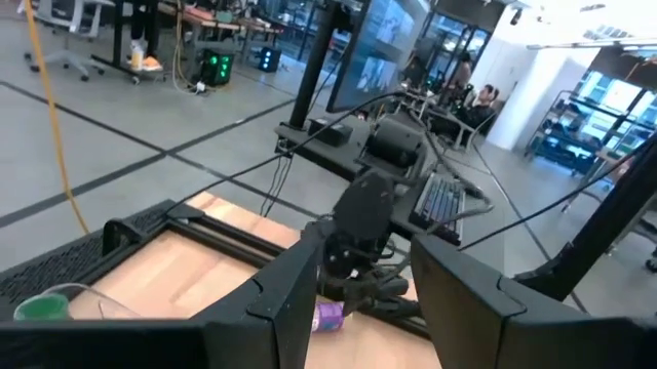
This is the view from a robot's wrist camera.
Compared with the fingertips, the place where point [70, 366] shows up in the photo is lower.
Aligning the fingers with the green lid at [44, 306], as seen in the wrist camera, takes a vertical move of 189 mm down.
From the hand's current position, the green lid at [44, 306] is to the left.
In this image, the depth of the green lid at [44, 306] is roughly 358 mm.
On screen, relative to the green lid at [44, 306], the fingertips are higher.
